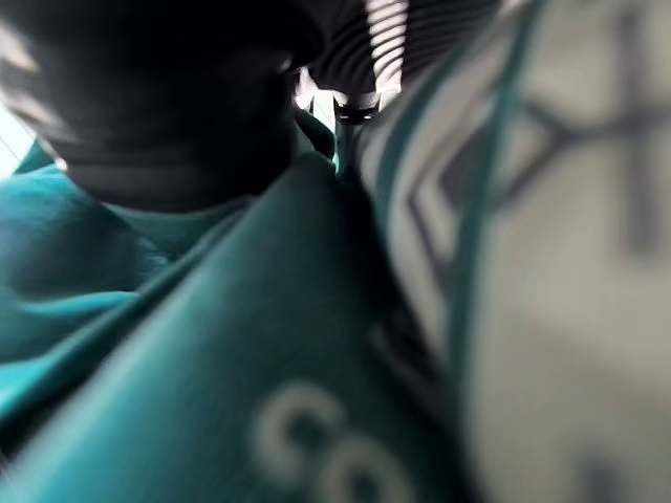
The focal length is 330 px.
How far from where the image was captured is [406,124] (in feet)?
0.188

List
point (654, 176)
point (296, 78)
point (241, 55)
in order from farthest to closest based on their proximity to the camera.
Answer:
point (296, 78), point (241, 55), point (654, 176)

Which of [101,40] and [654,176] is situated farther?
[101,40]

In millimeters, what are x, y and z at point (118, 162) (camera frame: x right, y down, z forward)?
(-40, -20, 66)

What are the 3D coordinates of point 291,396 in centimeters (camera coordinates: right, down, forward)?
(-0.3, 1.5, 3.7)

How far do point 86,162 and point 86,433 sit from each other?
0.169ft

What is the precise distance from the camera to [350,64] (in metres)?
0.114

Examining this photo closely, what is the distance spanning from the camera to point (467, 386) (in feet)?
0.114

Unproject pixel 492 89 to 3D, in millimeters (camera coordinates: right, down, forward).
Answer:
(26, -26, 49)

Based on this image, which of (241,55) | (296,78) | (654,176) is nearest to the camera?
(654,176)

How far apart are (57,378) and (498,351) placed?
53 mm

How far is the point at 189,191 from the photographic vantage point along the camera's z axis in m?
0.070

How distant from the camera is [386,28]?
11.8 cm

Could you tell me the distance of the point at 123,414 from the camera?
3.8 cm

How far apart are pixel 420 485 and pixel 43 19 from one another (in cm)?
11.1

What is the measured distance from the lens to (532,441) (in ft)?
0.099

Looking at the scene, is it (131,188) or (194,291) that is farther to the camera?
(131,188)

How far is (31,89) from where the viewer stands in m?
0.062

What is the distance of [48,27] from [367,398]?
0.098m

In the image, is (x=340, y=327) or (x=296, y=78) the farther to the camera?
(x=296, y=78)

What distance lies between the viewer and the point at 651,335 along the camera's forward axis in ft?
0.080

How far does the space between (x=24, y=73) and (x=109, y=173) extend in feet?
0.097
